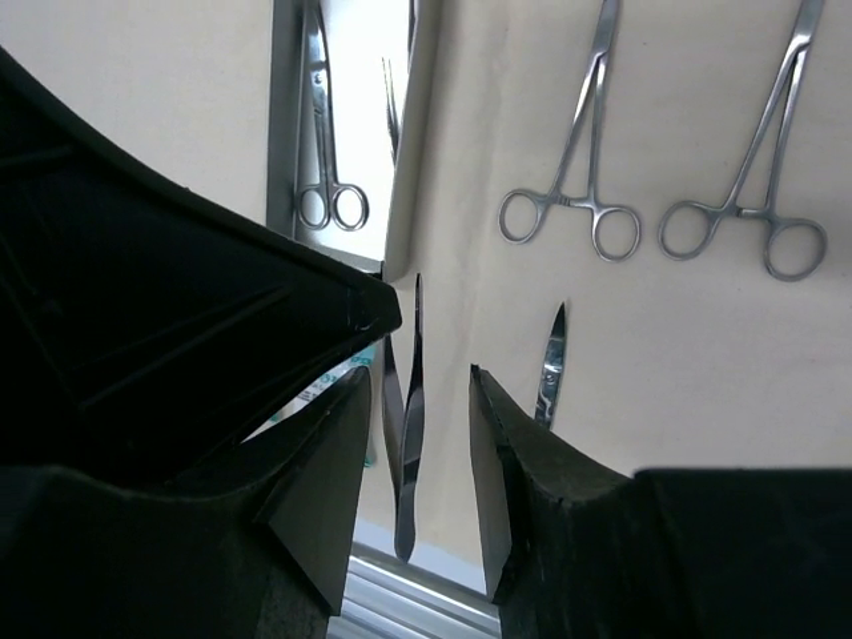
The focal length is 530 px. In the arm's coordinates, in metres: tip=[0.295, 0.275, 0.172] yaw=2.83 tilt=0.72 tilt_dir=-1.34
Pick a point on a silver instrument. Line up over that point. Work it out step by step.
Silver instrument: at (794, 60)
Spot straight below the gripper: (551, 280)
Gap right in the image: about 0.098 m
Gap up in the image: about 0.103 m
Image right, in the arm's axes = (cos(yaw), sin(yaw)) = (cos(2.83), sin(2.83)) = (-0.952, 0.307)
Image up, in the arm's axes = (-sin(yaw), cos(yaw)) = (-0.307, -0.952)
Move = gap right * image right + gap up * image up = 0.098 * (-0.952, 0.307) + 0.103 * (-0.307, -0.952) = (-0.125, -0.068) m
New position = tip + move = (0.295, 0.275) + (-0.125, -0.068) = (0.170, 0.207) m
Length of the move = sqrt((-0.125)^2 + (-0.068)^2) = 0.142 m
Lined up before the move (within 0.02 m)? 0.142 >= 0.02, so no
